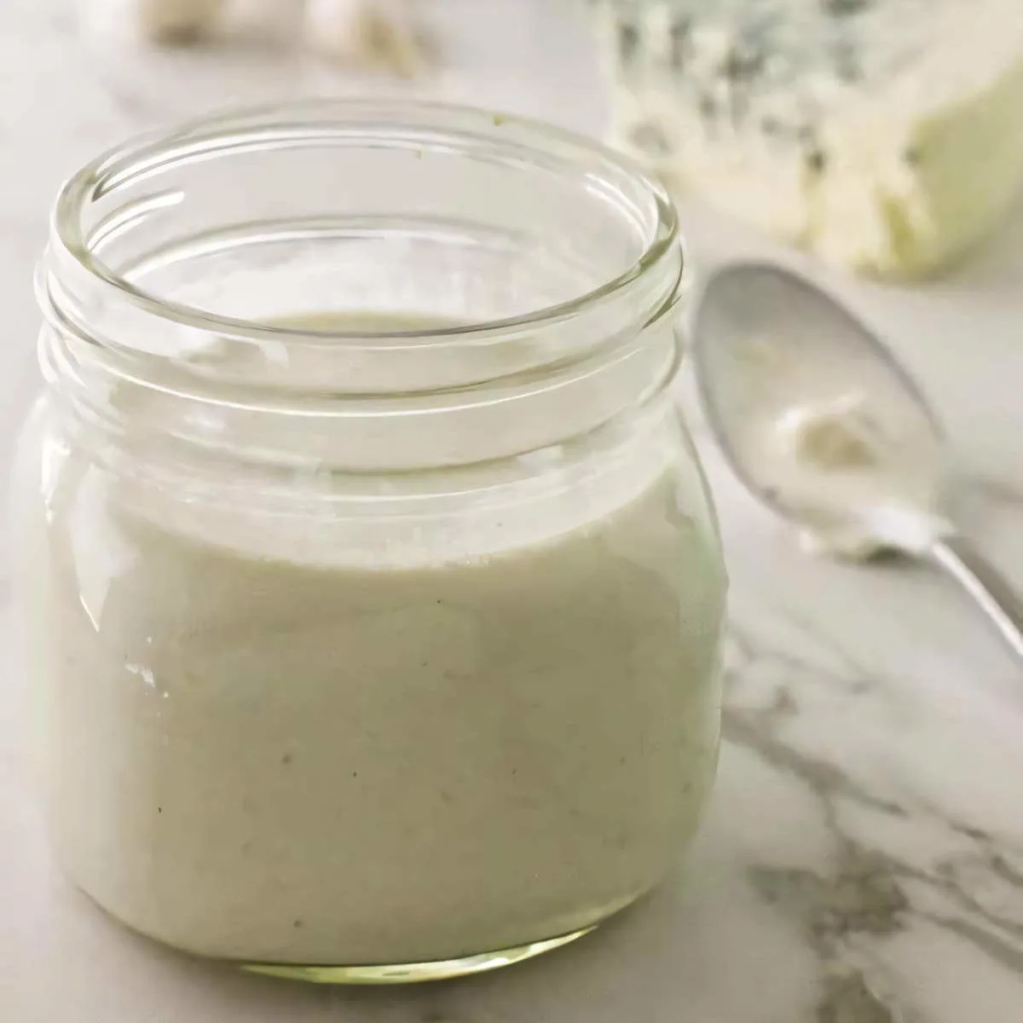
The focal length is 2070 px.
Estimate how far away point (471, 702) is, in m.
0.20
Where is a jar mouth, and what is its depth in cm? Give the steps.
Location: (356, 130)
Opposite edges: (60, 206), (673, 211)
Apparent span = sqrt((673 - 60)**2 + (211 - 206)**2) = 613 px
Actual span ~ 7.1 cm
Depth = focal length * actual span / apparent span = 2070 * 7.1 / 613 = 24.0 cm
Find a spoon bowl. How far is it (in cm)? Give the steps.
Location: (793, 369)
Opposite edges: (695, 312), (944, 461)
Apparent span = sqrt((944 - 695)**2 + (461 - 312)**2) = 290 px
Actual span ~ 4.7 cm
Depth = focal length * actual span / apparent span = 2070 * 4.7 / 290 = 33.5 cm
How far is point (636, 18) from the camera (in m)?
0.40
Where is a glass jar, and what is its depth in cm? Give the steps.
Location: (367, 543)
Opposite edges: (348, 101), (390, 979)
Apparent span = sqrt((390 - 348)**2 + (979 - 101)**2) = 879 px
Actual span ~ 8.9 cm
Depth = focal length * actual span / apparent span = 2070 * 8.9 / 879 = 21.0 cm
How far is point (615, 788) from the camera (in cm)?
21.6
